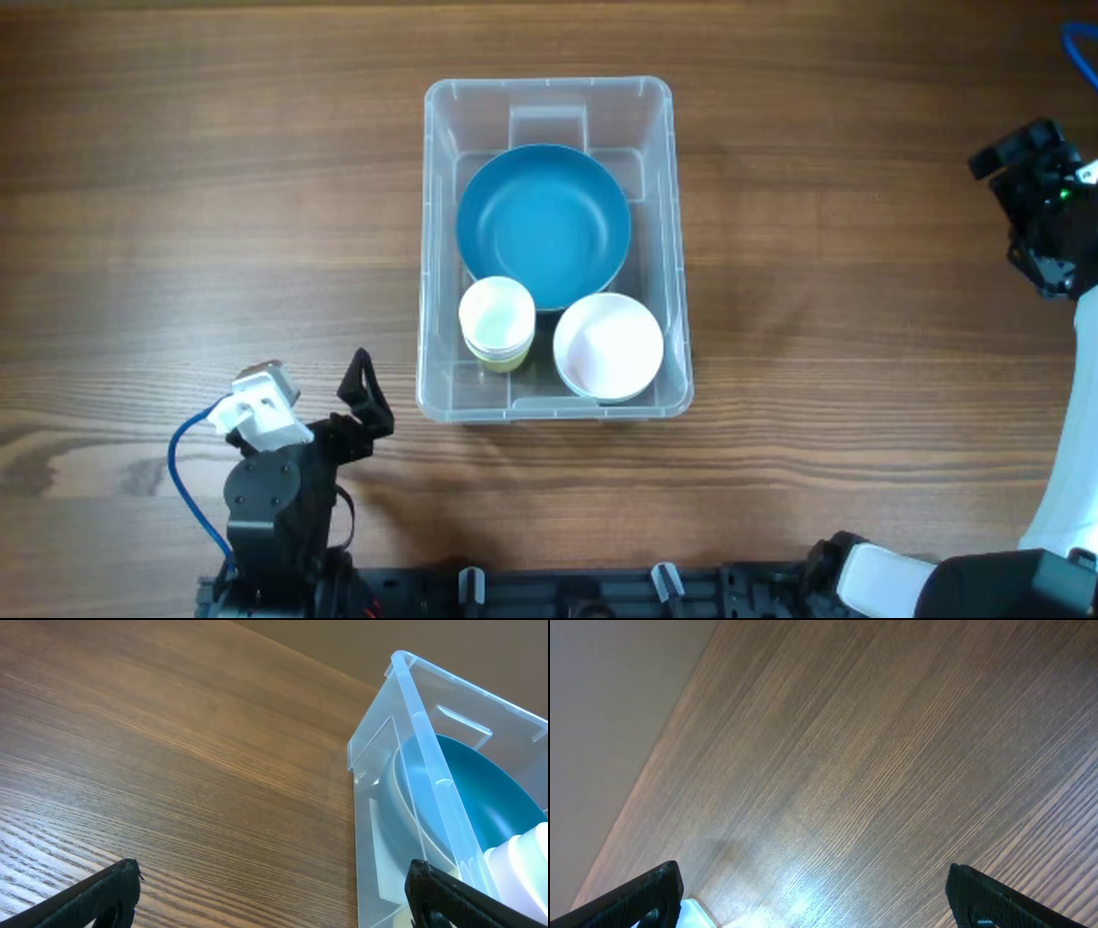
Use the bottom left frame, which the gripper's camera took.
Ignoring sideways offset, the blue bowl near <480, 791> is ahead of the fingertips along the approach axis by 23.8 cm.
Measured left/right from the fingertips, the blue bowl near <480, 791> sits 26.3 cm right.
